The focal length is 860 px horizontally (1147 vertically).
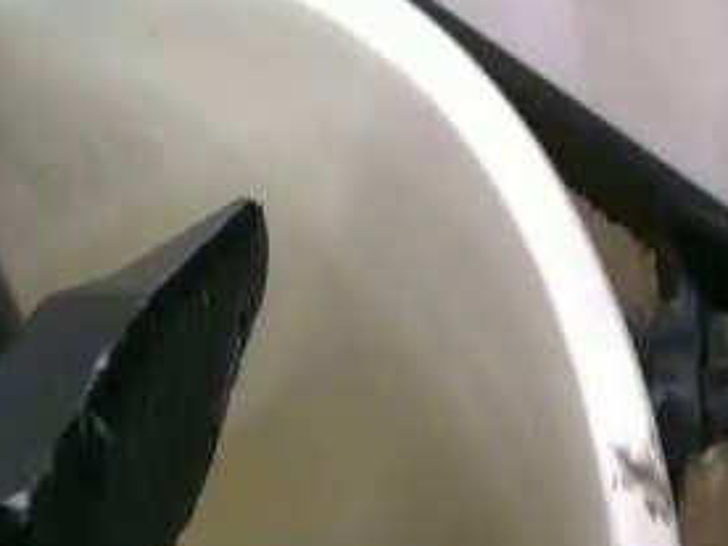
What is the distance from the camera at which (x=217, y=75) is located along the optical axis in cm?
21.4

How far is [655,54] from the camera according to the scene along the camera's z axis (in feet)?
1.116

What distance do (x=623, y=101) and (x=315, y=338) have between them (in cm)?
20.3

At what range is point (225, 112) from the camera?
0.219m

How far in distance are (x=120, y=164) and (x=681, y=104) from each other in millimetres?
229

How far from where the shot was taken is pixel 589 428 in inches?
5.61

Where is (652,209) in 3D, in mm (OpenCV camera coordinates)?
(142, -23, 405)

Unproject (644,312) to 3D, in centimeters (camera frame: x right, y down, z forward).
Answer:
(14.3, 1.5, 42.4)

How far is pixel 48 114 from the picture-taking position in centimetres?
22.7

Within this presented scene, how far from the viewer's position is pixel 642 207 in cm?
41.1

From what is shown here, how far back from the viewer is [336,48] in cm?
19.1

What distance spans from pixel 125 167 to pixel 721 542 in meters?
0.288

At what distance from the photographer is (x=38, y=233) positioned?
23.7 centimetres

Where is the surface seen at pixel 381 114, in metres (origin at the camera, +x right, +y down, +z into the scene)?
(0.004, -0.026, 0.190)

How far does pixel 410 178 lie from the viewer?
19.3 cm
